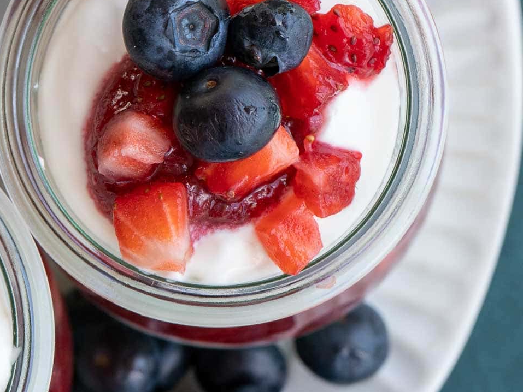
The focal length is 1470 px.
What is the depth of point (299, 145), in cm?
22.6
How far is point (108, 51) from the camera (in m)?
0.231
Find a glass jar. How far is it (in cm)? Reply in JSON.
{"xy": [265, 295], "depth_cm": 23.6}
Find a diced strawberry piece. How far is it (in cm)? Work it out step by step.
Pixel: (250, 168)
Edges: (208, 188), (297, 147)
Size in pixels = √((297 − 208)² + (188 − 147)²) = 98 px
True size ≈ 1.5 cm
Depth = focal length × true size / size in pixels = 1470 × 1.5 / 98 = 22.5 cm
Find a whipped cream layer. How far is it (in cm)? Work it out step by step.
Pixel: (104, 49)
Edges: (71, 3), (388, 173)
Size in pixels = √((388 − 71)² + (173 − 3)²) = 360 px
True size ≈ 5.7 cm
Depth = focal length × true size / size in pixels = 1470 × 5.7 / 360 = 23.3 cm
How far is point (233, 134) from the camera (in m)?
0.207
